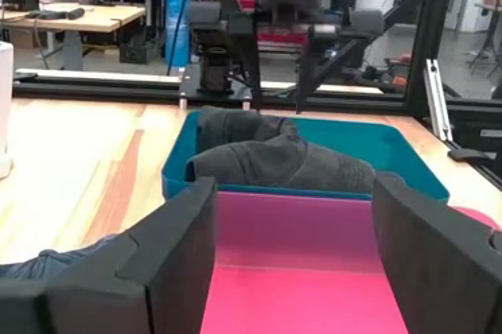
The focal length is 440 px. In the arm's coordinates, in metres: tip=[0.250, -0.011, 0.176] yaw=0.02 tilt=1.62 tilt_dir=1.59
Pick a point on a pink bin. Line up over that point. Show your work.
Pink bin: at (294, 280)
Where the gripper would land: below the image
Error right in the image ≈ 0.037 m
Error up in the image ≈ 0.218 m
Image right, in the arm's axes = (cos(yaw), sin(yaw)) = (cos(0.02), sin(0.02)) = (1.000, 0.020)
Image up, in the arm's axes = (-sin(yaw), cos(yaw)) = (-0.020, 1.000)
Move = error right × image right + error up × image up = 0.037 × (1.000, 0.020) + 0.218 × (-0.020, 1.000) = (0.033, 0.219) m
Goal = tip + move = (0.250, -0.011) + (0.033, 0.219) = (0.283, 0.208) m
Distance to move = √(0.033² + 0.219²) = 0.221 m
Lined up to begin with (within 0.02 m)? 0.221 ≥ 0.02, so no
